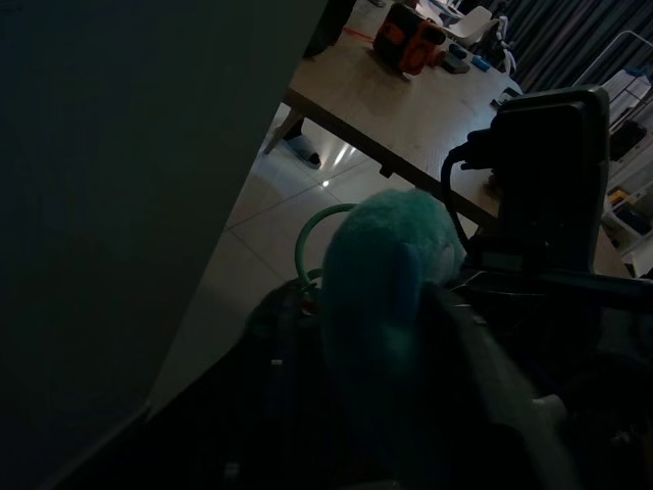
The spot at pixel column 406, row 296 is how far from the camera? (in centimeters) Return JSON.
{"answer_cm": 9.7}
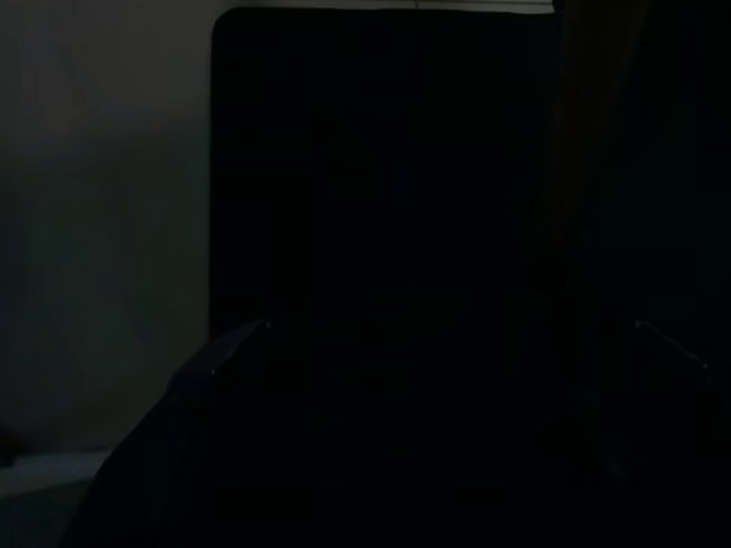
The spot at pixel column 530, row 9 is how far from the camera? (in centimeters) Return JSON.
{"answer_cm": 82.6}
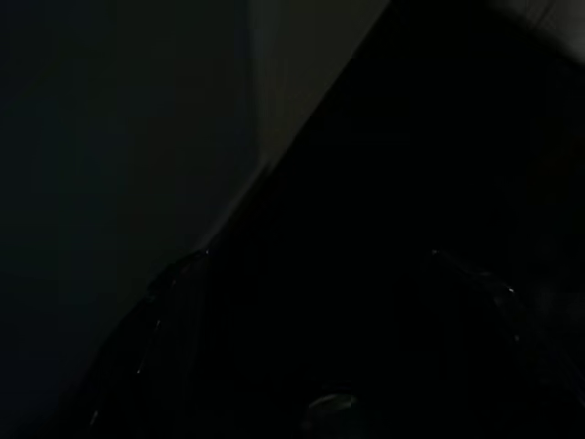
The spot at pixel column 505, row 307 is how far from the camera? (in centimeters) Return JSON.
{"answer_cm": 7.6}
